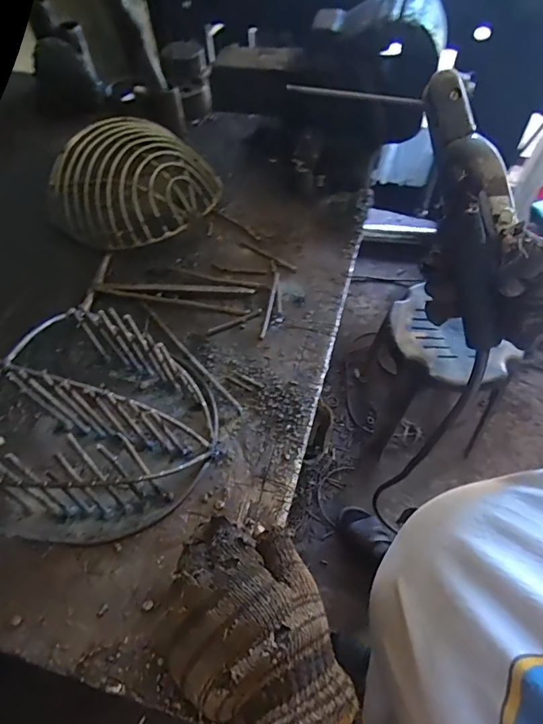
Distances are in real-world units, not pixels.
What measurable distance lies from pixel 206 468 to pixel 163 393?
11.1cm

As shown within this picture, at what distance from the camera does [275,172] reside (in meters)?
0.718

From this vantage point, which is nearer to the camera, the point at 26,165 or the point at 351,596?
the point at 26,165

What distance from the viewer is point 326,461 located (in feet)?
4.423

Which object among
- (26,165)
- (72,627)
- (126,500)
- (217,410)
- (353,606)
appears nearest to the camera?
(72,627)

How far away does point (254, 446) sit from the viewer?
459mm

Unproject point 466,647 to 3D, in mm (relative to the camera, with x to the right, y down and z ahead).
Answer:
(102, 150, 232)

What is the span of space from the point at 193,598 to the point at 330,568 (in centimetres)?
96.5

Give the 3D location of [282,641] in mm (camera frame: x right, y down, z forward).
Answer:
(7, 189, 299)

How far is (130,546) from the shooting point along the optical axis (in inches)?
16.10

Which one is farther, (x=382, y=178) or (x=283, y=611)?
(x=382, y=178)

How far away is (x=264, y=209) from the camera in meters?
0.675

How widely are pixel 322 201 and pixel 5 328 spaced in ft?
1.583

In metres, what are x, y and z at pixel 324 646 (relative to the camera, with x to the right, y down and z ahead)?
(0.038, 0.202, 0.315)

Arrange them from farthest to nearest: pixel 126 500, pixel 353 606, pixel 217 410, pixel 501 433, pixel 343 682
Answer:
pixel 501 433 > pixel 353 606 > pixel 217 410 > pixel 126 500 > pixel 343 682

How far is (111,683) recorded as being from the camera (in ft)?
1.139

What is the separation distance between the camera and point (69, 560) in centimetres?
40.5

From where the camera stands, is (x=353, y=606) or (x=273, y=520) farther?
(x=353, y=606)

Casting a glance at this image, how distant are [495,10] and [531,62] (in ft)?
0.595

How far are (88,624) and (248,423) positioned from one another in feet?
0.743

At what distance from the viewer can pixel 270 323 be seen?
1.814ft

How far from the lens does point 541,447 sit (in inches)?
55.31
